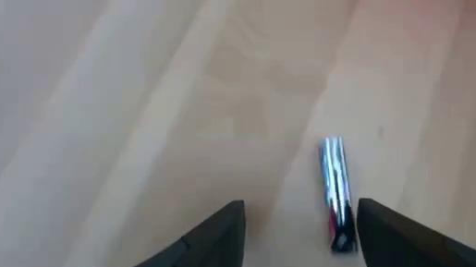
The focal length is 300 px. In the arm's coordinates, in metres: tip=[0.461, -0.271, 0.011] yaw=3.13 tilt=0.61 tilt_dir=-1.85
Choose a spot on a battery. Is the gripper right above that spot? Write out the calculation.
Battery: pixel (335, 192)
Going straight down, the gripper lands at: (291, 217)
Offset right in the image ≈ 0.018 m
Offset up in the image ≈ 0.010 m
Image right, in the arm's axes = (cos(yaw), sin(yaw)) = (cos(3.13), sin(3.13)) = (-1.000, 0.012)
Image up, in the arm's axes = (-sin(yaw), cos(yaw)) = (-0.012, -1.000)
Move = offset right × image right + offset up × image up = 0.018 × (-1.000, 0.012) + 0.010 × (-0.012, -1.000) = (-0.018, -0.010) m
New position = tip + move = (0.461, -0.271) + (-0.018, -0.010) = (0.443, -0.281) m
Distance to move = √((-0.018)² + (-0.010)²) = 0.021 m
Lined up (within 0.02 m)? 0.021 ≥ 0.02, so no
